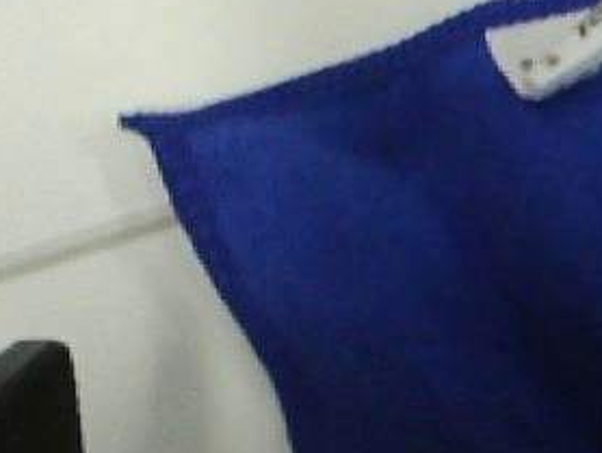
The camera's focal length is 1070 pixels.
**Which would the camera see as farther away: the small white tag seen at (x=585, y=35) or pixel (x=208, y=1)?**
Pixel (x=208, y=1).

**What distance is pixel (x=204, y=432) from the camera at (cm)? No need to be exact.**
17 centimeters.

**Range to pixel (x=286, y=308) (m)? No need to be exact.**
0.17 meters.

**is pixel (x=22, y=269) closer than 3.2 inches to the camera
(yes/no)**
No.

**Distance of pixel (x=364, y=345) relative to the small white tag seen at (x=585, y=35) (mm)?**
62 millimeters.

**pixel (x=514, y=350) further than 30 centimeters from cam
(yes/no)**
No.

